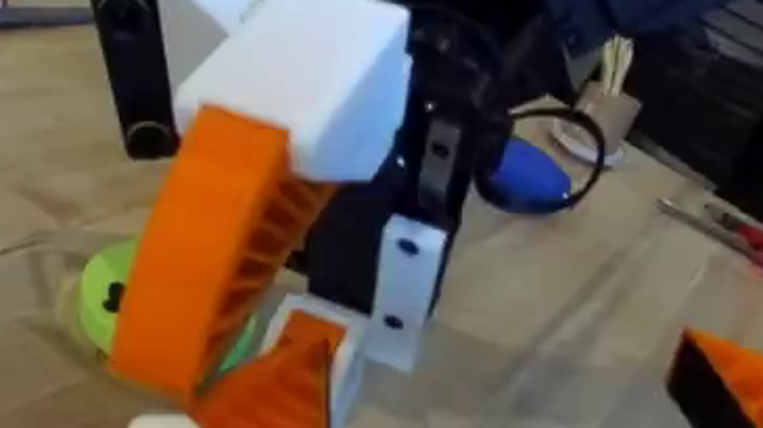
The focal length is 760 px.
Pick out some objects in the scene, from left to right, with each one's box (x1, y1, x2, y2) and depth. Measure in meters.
- green round object: [79, 238, 257, 370]; 0.375 m
- blue oval object: [491, 138, 571, 207]; 0.637 m

